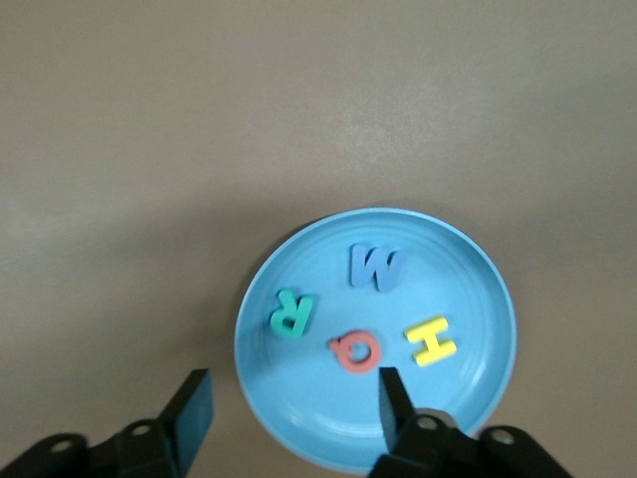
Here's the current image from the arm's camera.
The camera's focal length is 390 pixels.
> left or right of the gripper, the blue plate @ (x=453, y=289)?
I'm going with right.
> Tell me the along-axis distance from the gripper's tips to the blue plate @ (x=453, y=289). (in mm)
117 mm more.
